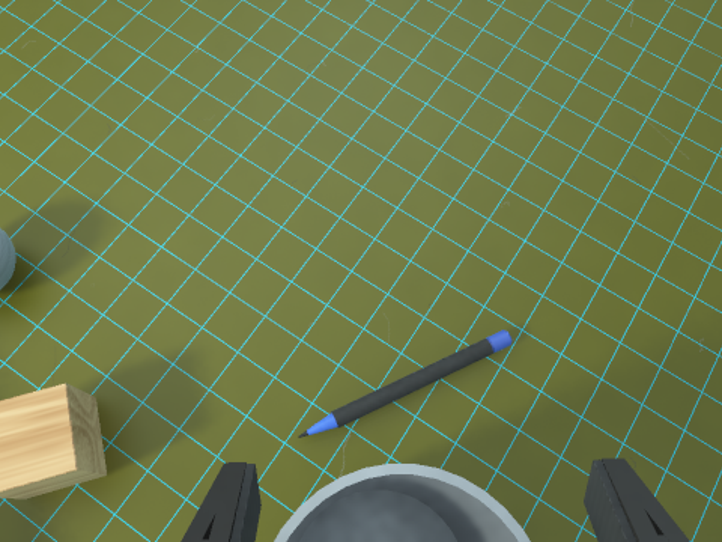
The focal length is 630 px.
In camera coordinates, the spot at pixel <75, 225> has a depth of three hundred twenty-six millimetres.
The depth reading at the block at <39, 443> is two hundred fifty-two millimetres.
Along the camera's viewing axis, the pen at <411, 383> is two hundred ninety-four millimetres out.
